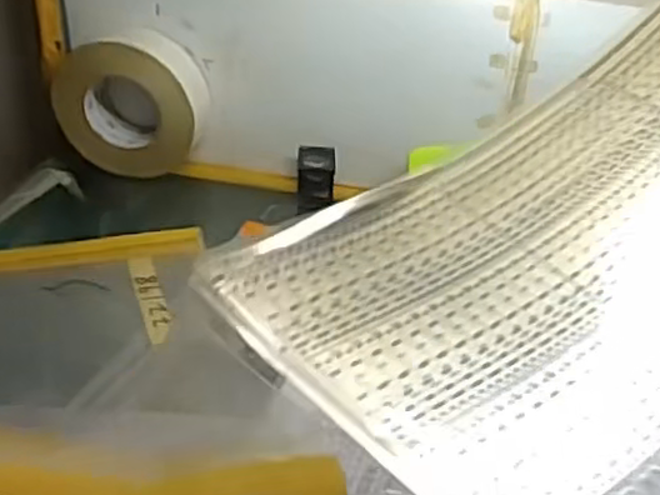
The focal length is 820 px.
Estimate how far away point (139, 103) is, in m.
0.82
